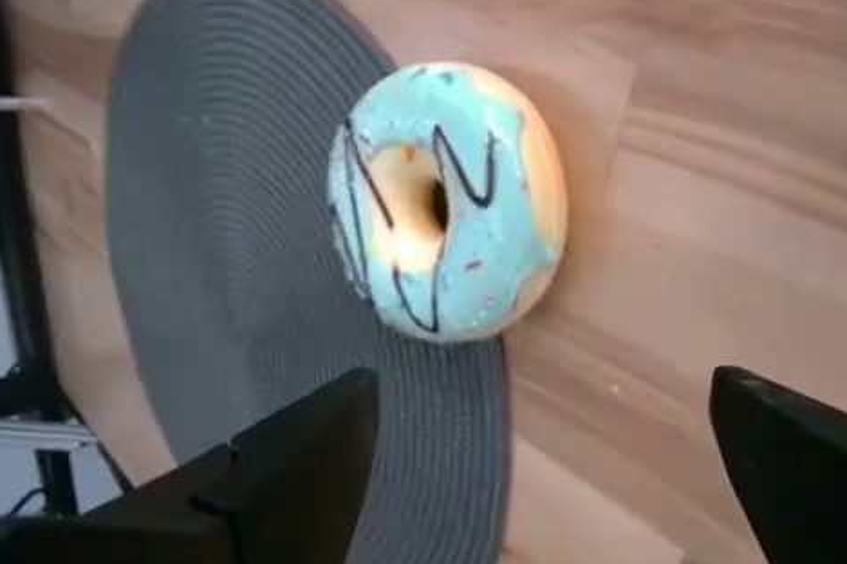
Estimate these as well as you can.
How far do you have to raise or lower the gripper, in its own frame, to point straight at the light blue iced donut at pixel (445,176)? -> 1.1 inches up
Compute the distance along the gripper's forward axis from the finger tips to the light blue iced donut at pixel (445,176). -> roughly 2.7 inches
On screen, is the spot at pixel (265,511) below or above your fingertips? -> below
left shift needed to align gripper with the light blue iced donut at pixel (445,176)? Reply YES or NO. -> YES
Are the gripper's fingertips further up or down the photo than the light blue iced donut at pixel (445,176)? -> down
